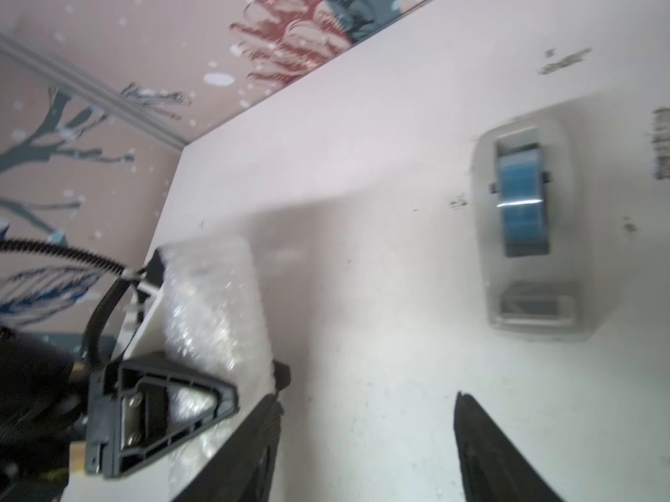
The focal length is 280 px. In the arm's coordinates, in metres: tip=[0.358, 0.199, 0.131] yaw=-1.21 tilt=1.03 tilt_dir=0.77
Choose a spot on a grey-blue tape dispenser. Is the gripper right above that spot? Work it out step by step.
Grey-blue tape dispenser: at (532, 243)
Spot straight below the gripper: (466, 402)
Offset right in the image ≈ 0.058 m
Offset up in the image ≈ 0.075 m
Image right, in the arm's axes = (cos(yaw), sin(yaw)) = (cos(-1.21), sin(-1.21)) = (0.353, -0.936)
Image up, in the arm's axes = (-sin(yaw), cos(yaw)) = (0.936, 0.353)
Move = offset right × image right + offset up × image up = 0.058 × (0.353, -0.936) + 0.075 × (0.936, 0.353) = (0.091, -0.028) m
New position = tip + move = (0.358, 0.199) + (0.091, -0.028) = (0.449, 0.171) m
Length of the move = √(0.091² + (-0.028)²) = 0.095 m
Lined up (within 0.02 m)? 0.095 ≥ 0.02, so no
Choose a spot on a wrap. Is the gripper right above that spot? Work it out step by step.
Wrap: at (211, 313)
Spot straight below the gripper: (466, 402)
Offset right in the image ≈ -0.141 m
Offset up in the image ≈ 0.051 m
Image right, in the arm's axes = (cos(yaw), sin(yaw)) = (cos(-1.21), sin(-1.21)) = (0.353, -0.936)
Image up, in the arm's axes = (-sin(yaw), cos(yaw)) = (0.936, 0.353)
Move = offset right × image right + offset up × image up = -0.141 × (0.353, -0.936) + 0.051 × (0.936, 0.353) = (-0.002, 0.150) m
New position = tip + move = (0.358, 0.199) + (-0.002, 0.150) = (0.356, 0.349) m
Length of the move = √((-0.002)² + 0.150²) = 0.150 m
Lined up (within 0.02 m)? 0.150 ≥ 0.02, so no
